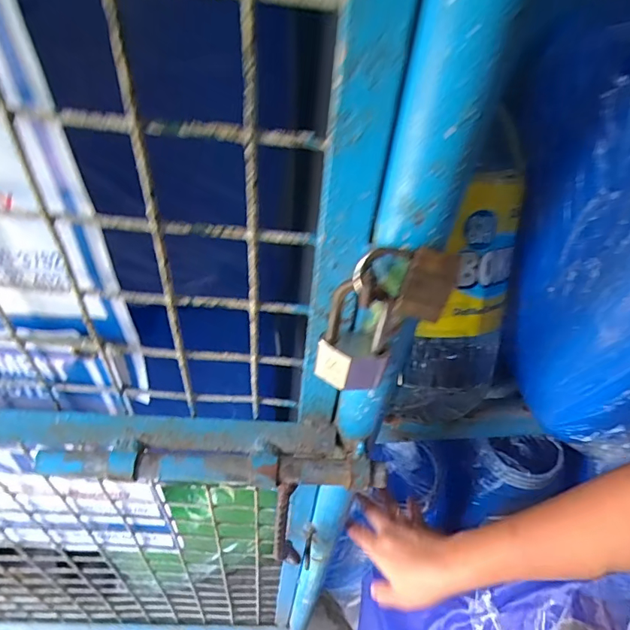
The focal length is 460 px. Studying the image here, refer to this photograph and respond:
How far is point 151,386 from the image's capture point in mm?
357

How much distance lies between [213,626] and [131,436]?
757 mm

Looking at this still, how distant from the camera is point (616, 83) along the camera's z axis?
364mm

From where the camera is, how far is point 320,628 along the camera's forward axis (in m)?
1.010

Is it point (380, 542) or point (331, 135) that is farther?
point (380, 542)

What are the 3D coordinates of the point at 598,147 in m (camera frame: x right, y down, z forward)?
(0.245, -0.145, 0.397)

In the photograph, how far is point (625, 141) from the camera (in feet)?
1.217

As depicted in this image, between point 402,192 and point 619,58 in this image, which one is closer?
point 402,192

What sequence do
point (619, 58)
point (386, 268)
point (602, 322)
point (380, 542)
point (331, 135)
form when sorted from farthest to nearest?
point (380, 542) > point (602, 322) > point (619, 58) > point (386, 268) > point (331, 135)

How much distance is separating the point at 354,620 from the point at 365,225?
83.5 cm

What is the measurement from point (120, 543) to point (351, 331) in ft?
1.726

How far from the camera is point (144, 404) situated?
36.8 centimetres

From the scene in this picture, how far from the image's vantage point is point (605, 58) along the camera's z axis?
0.385 metres

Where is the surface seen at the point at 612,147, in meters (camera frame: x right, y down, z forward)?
(0.249, -0.140, 0.384)

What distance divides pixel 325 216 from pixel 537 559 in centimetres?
35.5

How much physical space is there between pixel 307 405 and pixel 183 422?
3.93 inches

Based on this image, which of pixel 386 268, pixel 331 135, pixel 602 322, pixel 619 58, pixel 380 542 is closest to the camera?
pixel 331 135

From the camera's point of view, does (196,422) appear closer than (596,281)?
Yes

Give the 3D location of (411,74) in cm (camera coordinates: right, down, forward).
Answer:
(3.7, -9.3, 17.8)

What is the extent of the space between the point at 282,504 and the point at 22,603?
740mm

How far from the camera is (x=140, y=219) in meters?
0.241

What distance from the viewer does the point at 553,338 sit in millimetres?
481

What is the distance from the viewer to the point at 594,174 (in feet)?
1.348
